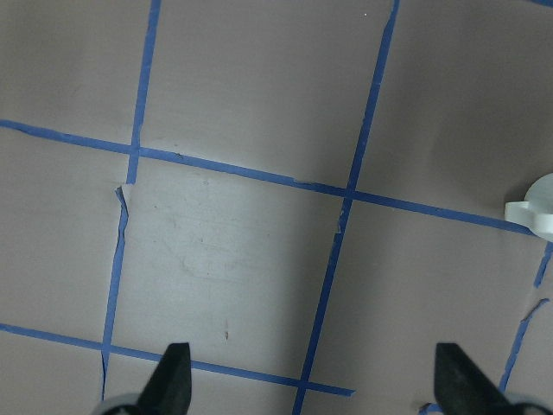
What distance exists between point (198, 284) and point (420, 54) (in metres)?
0.351

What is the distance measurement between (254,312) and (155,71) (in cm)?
29.0

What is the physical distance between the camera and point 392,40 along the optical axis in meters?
0.416

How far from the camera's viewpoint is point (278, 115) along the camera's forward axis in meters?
0.430

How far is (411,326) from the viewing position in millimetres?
472

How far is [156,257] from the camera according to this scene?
45.7 cm

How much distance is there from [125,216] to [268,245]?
6.43 inches

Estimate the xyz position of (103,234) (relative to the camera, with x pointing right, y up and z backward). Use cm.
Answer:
(-20.0, -3.2, -45.2)

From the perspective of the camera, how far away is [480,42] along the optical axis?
16.41 inches

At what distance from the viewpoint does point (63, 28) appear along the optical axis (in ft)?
1.356

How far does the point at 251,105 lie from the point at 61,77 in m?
0.202

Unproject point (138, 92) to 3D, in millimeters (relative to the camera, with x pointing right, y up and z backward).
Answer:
(-151, 122, -425)

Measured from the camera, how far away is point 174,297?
1.527 ft

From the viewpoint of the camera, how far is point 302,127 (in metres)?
0.432

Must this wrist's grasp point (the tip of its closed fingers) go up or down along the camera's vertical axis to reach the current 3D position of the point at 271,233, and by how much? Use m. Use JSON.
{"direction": "up", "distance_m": 0.028}

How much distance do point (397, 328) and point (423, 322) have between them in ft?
0.106

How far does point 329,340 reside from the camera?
475mm

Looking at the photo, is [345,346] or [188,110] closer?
[188,110]

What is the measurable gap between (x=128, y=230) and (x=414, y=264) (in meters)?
0.328

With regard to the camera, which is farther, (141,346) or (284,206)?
(141,346)

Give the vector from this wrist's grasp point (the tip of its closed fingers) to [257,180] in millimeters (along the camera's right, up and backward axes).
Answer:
(-37, 88, -281)

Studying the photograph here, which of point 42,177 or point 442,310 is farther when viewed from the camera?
point 442,310

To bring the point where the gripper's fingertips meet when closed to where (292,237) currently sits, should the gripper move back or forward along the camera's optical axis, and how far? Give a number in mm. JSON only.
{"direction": "forward", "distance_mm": 293}

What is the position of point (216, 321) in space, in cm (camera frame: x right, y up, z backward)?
(-7.5, -13.5, -47.1)

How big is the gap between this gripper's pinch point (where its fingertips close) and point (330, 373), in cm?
35.6
